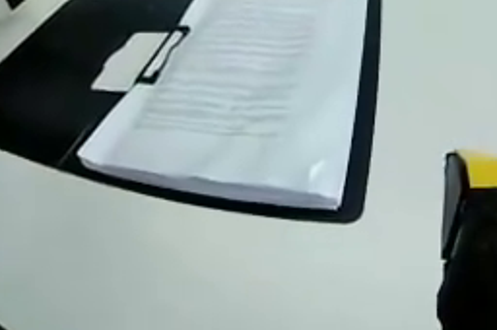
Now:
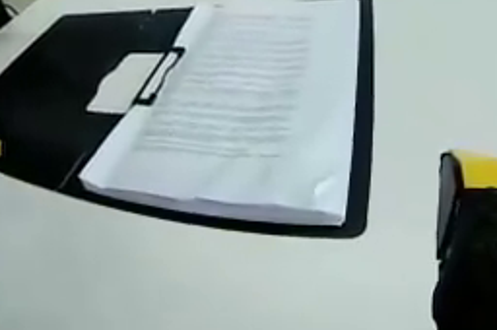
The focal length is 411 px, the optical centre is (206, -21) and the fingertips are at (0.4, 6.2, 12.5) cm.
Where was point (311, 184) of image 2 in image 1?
[307, 165]
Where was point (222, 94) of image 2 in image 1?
[224, 72]
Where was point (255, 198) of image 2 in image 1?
[252, 179]
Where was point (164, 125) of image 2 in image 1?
[165, 103]
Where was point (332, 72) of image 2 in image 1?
[337, 52]
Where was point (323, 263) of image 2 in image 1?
[321, 246]
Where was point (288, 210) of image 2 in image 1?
[284, 192]
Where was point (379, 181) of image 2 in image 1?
[377, 165]
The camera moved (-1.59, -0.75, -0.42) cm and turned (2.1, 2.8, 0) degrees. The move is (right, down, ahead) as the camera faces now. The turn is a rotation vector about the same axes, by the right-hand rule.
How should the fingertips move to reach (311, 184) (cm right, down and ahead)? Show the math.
In image 1: (307, 165)
Lens distortion: too large to triangulate
Depth ~ 25.3 cm
Right of the camera ~ 7.3 cm
Down from the camera ~ 14.2 cm
Offset = (right, down, depth) - fingertips = (7.3, 14.2, 25.3) - (0.4, 6.2, 12.5) = (6.9, 8.0, 12.8) cm
Between the fingers? no
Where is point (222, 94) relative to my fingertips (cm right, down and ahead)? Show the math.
In image 1: (224, 72)
Lens distortion: small
With the camera's turn undone = (224, 72) rotated by (-2.1, -2.8, 0) degrees = (204, 88)
Shift in x = 204 - 222 = -18 px
Pixels from centre = 204 - 206 = -2 px
Depth = (focal length * move right - pixels from centre * move ahead) / shift = (411 * (-1.59) - (-2) * (-0.42)) / (-18) = (-653.49 - 0.84) / (-18) = -654.33 / (-18) = 36.4 cm
Right of the camera ~ 1.4 cm
Down from the camera ~ 10.4 cm
Offset = (right, down, depth) - fingertips = (1.4, 10.4, 36.4) - (0.4, 6.2, 12.5) = (1.0, 4.2, 23.9) cm
Between the fingers? no
